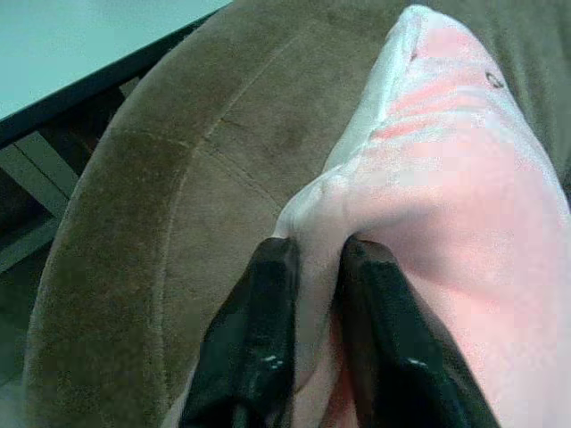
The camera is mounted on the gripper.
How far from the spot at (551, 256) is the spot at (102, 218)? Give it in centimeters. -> About 21.2 centimeters.
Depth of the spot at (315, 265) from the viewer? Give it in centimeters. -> About 8.3 centimeters.
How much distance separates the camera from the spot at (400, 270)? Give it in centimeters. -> About 7.4 centimeters.
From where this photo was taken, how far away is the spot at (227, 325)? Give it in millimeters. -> About 65 millimeters.
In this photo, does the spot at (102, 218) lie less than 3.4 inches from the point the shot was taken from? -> No.
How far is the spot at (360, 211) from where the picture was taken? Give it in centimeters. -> About 8.7 centimeters.
